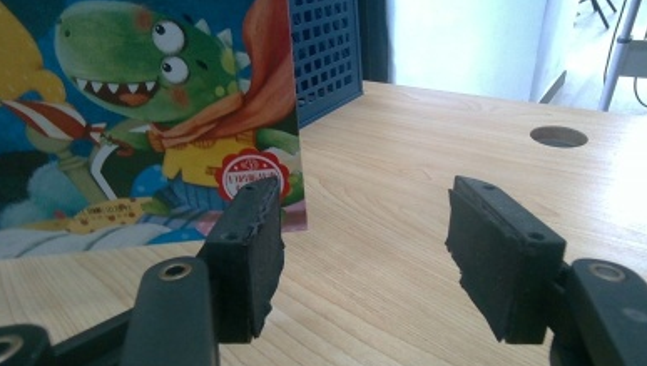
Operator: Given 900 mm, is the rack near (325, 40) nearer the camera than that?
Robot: yes
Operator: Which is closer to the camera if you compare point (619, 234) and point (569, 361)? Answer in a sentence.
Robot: Of point (619, 234) and point (569, 361), the one in front from the camera's view is point (569, 361).
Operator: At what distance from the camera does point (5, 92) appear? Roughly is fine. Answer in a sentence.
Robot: The camera is separated from point (5, 92) by 175 mm.
